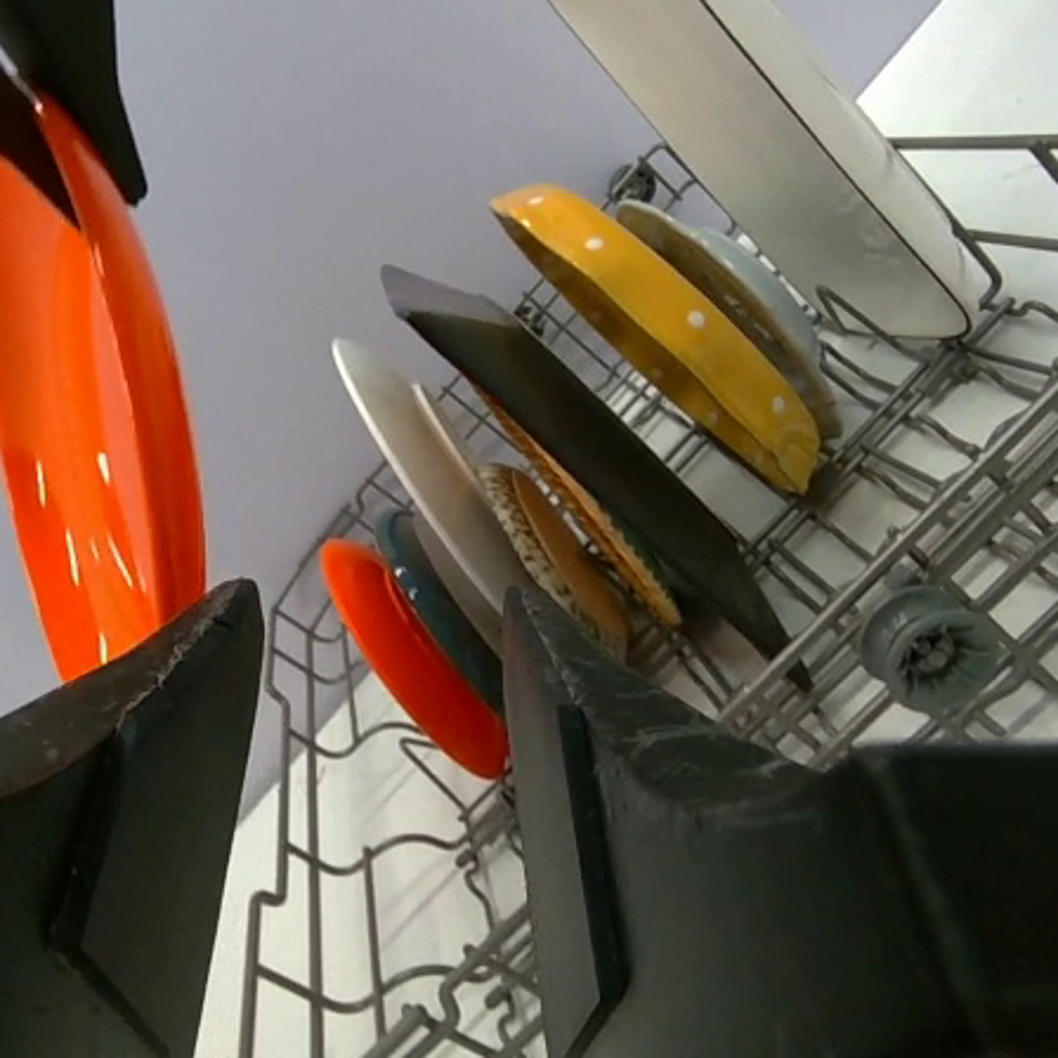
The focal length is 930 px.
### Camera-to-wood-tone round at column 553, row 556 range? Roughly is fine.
16 inches.

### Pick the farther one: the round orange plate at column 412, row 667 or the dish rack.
The round orange plate.

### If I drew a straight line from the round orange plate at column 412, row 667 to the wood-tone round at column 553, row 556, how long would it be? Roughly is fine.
3 inches.

